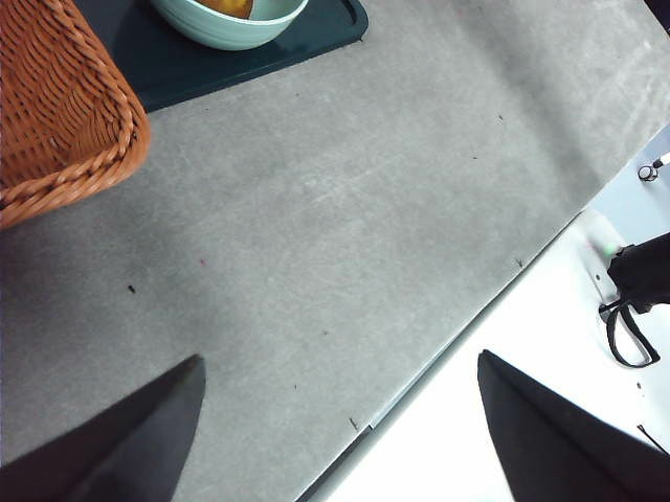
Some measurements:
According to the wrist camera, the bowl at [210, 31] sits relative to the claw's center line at 96 mm up.
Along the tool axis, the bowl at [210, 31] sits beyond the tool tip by 237 mm.
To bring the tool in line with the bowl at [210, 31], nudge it left.
